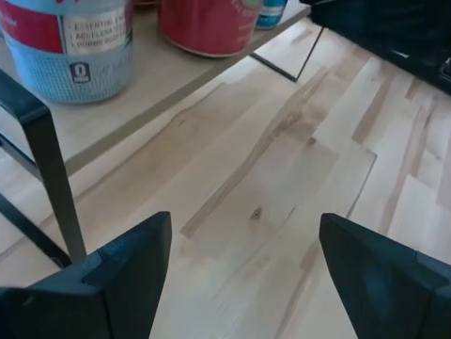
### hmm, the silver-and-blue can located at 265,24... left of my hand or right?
right

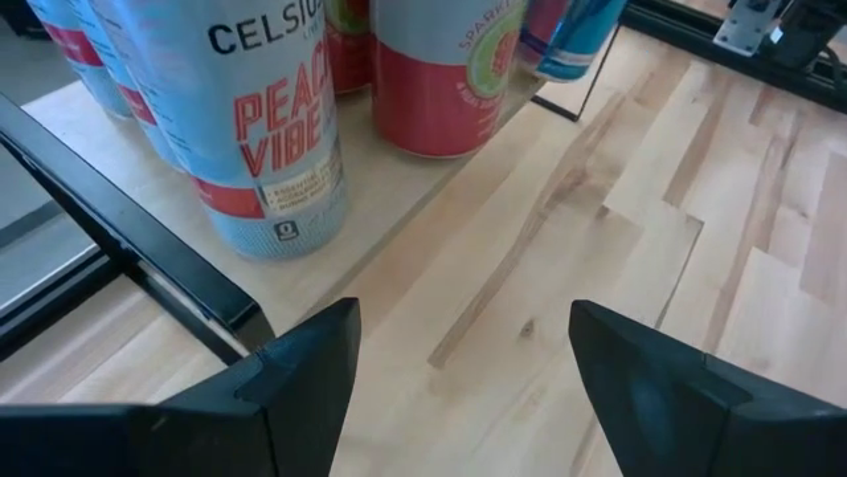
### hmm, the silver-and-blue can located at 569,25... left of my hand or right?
right

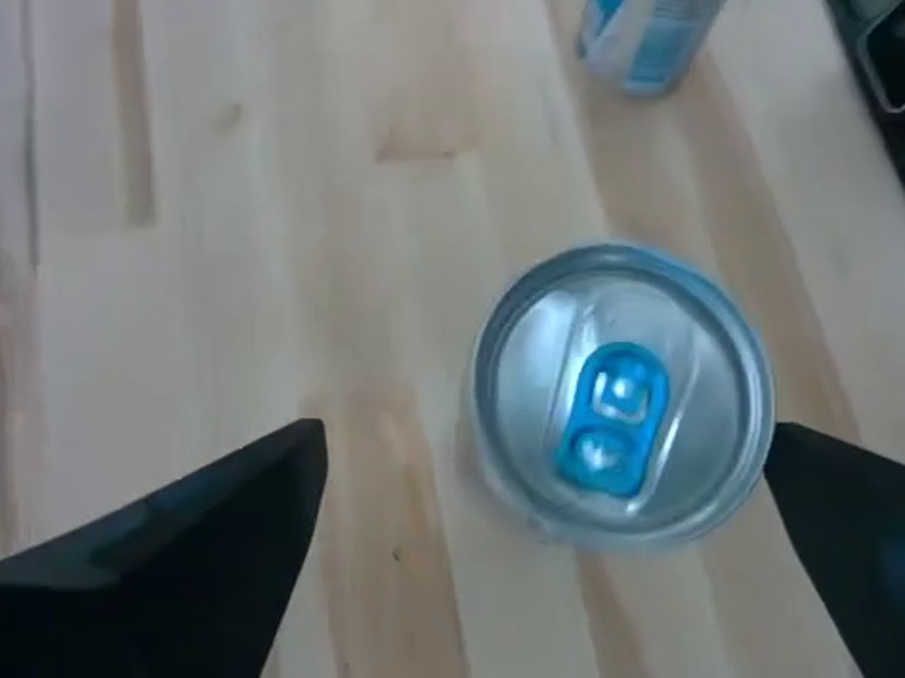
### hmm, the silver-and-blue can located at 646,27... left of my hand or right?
right

